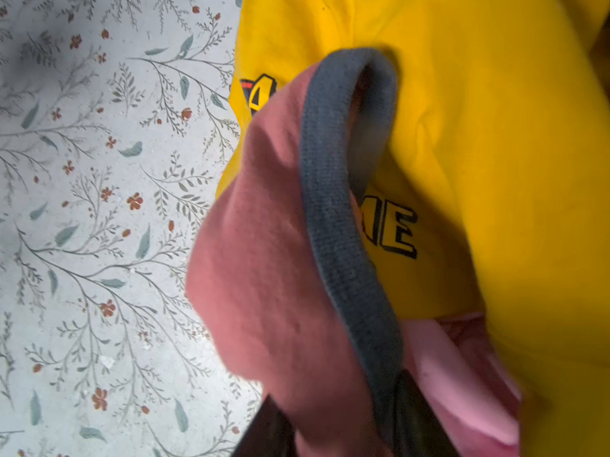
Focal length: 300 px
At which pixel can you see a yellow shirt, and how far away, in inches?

(536, 139), 3.3 inches

